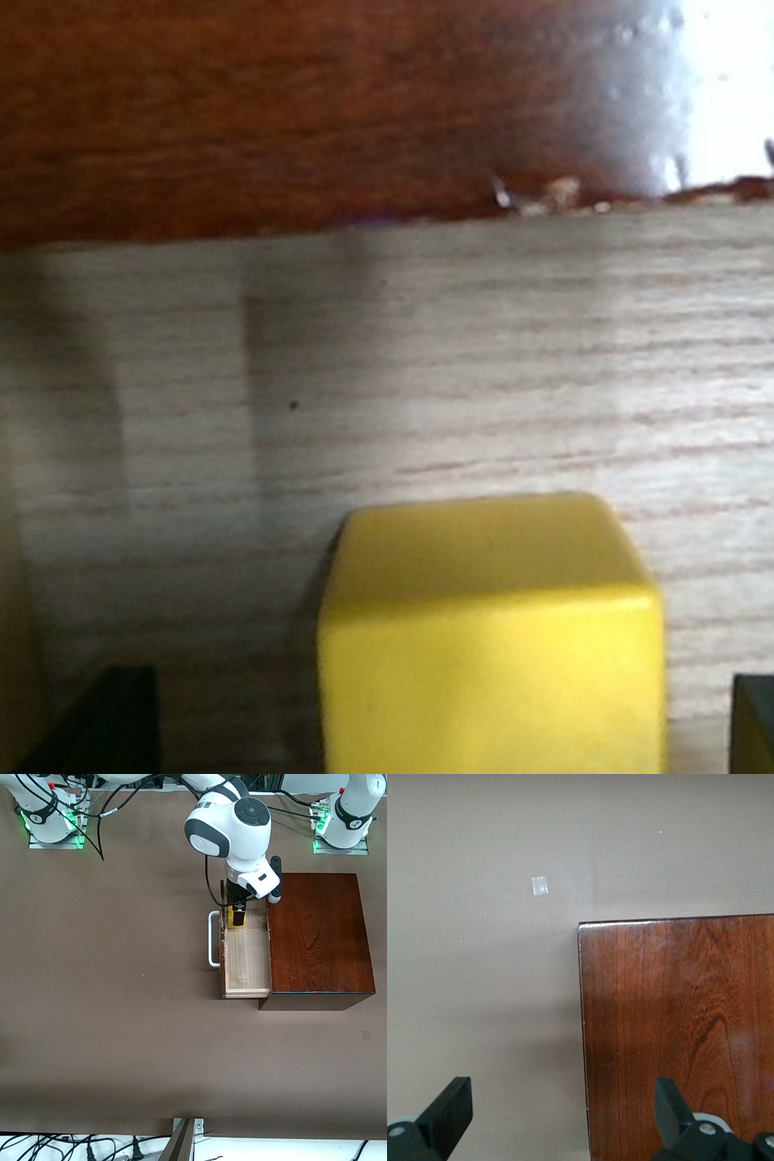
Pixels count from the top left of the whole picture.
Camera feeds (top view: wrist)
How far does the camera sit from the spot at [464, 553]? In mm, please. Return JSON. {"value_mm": 160}
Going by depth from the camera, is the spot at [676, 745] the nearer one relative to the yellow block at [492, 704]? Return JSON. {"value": false}
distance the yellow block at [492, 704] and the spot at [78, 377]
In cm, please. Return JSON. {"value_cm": 9.6}
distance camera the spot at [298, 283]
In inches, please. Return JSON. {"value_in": 7.1}
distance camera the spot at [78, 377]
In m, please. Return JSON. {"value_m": 0.185}
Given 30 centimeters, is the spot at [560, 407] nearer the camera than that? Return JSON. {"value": true}
